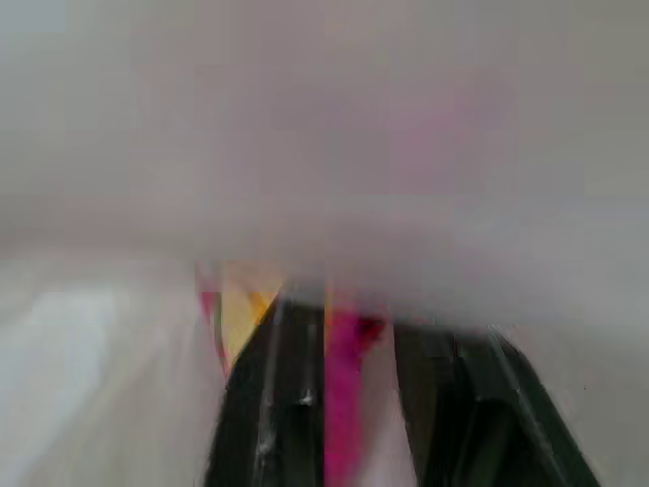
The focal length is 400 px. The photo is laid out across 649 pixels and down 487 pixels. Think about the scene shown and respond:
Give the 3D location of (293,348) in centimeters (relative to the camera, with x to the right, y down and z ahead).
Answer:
(-0.4, 1.7, 6.5)

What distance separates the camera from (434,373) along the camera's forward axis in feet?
0.213

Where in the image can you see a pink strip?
(343, 396)

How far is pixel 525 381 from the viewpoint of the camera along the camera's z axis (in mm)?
65

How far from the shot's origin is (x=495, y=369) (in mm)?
65

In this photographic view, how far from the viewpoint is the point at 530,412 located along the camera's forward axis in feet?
0.202

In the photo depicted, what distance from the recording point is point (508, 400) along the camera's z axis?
0.203ft

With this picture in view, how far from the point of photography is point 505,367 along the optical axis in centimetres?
6.6

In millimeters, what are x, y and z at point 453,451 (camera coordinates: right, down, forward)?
(22, 34, 65)

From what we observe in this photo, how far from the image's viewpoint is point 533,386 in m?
0.065

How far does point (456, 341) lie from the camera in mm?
68
